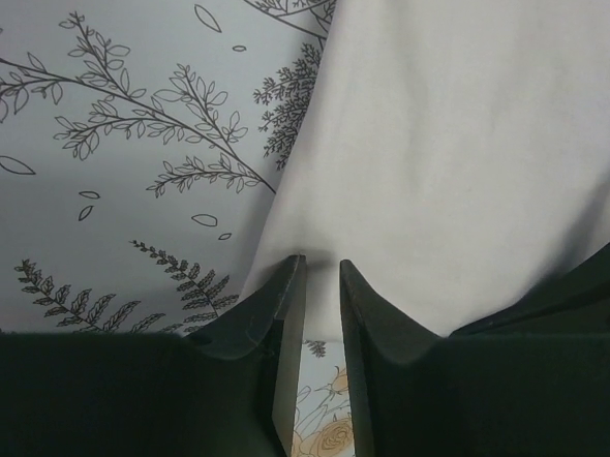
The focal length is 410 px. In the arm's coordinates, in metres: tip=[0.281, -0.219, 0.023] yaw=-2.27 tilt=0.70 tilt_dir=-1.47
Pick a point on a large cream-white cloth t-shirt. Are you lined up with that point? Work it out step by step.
Large cream-white cloth t-shirt: at (479, 147)
Spot straight below the gripper: (311, 261)
Error right in the image ≈ 0.076 m
Error up in the image ≈ 0.037 m
Image right, in the arm's axes = (cos(yaw), sin(yaw)) = (cos(-2.27), sin(-2.27)) = (-0.644, -0.765)
Image up, in the arm's axes = (-sin(yaw), cos(yaw)) = (0.765, -0.644)
Move = error right × image right + error up × image up = 0.076 × (-0.644, -0.765) + 0.037 × (0.765, -0.644) = (-0.021, -0.082) m
New position = tip + move = (0.281, -0.219) + (-0.021, -0.082) = (0.260, -0.301) m
Distance to move = √((-0.021)² + (-0.082)²) = 0.085 m
Lined up (within 0.02 m)? 0.085 ≥ 0.02, so no
